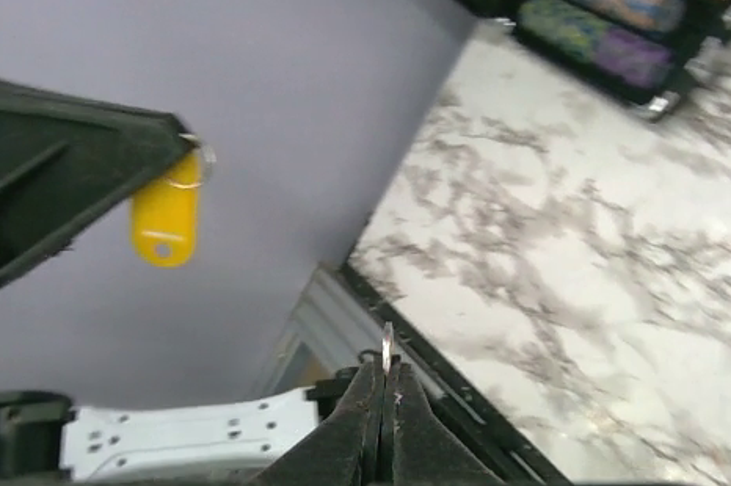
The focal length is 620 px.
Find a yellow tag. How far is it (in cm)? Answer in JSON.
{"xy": [165, 207], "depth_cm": 20.6}
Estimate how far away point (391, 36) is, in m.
0.697
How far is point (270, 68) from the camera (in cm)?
64.2
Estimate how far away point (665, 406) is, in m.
0.470
